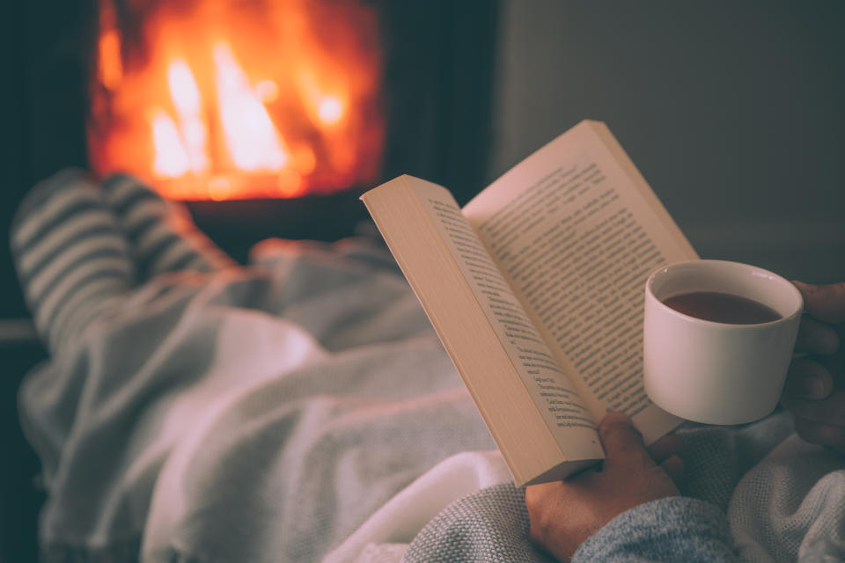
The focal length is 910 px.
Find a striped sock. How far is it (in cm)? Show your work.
Position in the image: (68, 257)
Edge pixels: (64, 171), (71, 341)
Apparent size = √((71 − 64)² + (341 − 171)²) = 170 px
Physical size ≈ 21.2 cm
Distance = focal length × physical size / apparent size = 910 × 21.2 / 170 = 113.5 cm
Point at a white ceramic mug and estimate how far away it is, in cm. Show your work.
Position in the image: (718, 348)
Edge pixels: (697, 420), (739, 264)
Apparent size = √((739 − 697)² + (420 − 264)²) = 162 px
Physical size ≈ 8.5 cm
Distance = focal length × physical size / apparent size = 910 × 8.5 / 162 = 47.7 cm
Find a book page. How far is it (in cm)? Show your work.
Position in the image: (583, 261)
Edge pixels: (551, 142), (649, 441)
Apparent size = √((649 − 551)² + (441 − 142)²) = 315 px
Physical size ≈ 18.9 cm
Distance = focal length × physical size / apparent size = 910 × 18.9 / 315 = 54.6 cm
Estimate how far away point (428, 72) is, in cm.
144.1
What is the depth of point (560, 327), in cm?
54.0
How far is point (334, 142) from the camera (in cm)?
148.4
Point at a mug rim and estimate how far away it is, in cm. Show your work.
Position in the image: (735, 266)
Edge pixels: (645, 283), (802, 303)
Apparent size = √((802 − 645)² + (303 − 283)²) = 158 px
Physical size ≈ 8.4 cm
Distance = focal length × physical size / apparent size = 910 × 8.4 / 158 = 48.4 cm
